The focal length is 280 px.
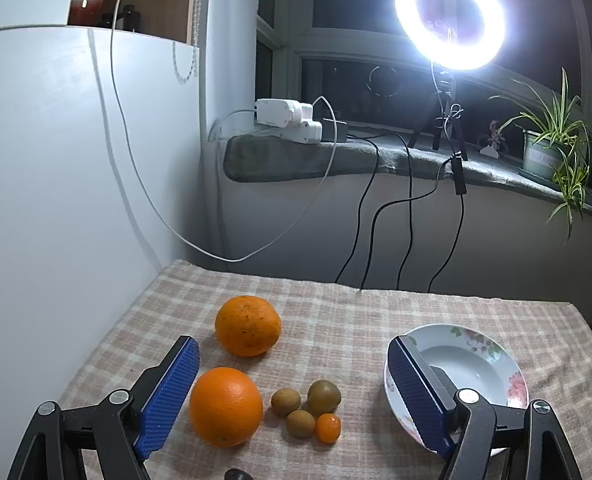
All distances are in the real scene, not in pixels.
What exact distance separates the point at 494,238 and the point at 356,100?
35.35 inches

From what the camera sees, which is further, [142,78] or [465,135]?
[465,135]

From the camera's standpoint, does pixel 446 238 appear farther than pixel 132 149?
Yes

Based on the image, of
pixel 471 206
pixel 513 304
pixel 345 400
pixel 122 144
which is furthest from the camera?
pixel 471 206

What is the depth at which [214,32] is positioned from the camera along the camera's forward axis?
0.448 metres

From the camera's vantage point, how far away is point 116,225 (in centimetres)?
32.2

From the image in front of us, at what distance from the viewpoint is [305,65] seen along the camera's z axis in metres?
1.091

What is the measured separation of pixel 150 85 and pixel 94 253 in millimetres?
255

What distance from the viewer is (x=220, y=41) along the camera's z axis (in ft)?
1.584

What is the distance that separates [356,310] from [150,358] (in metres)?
0.279

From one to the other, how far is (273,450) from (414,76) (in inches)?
52.49

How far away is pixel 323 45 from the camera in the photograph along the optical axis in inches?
39.25

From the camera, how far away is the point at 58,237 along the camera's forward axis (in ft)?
0.734

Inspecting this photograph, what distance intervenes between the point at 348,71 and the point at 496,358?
3.949 ft

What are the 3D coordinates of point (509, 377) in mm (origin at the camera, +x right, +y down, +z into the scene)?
(247, 151, 224)

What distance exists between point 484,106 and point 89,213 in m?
1.394

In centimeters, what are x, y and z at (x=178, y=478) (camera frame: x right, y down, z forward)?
(-10.0, 19.9, 15.6)

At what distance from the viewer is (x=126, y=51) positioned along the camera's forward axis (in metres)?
0.263

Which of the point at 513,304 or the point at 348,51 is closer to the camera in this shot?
the point at 513,304

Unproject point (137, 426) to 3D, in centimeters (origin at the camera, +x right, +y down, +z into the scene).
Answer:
(-4.5, 5.2, 5.7)

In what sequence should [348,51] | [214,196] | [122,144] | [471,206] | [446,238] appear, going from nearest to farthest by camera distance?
[122,144] < [471,206] < [446,238] < [214,196] < [348,51]

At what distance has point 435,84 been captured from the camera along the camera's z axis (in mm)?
471

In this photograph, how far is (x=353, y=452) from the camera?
0.192 metres
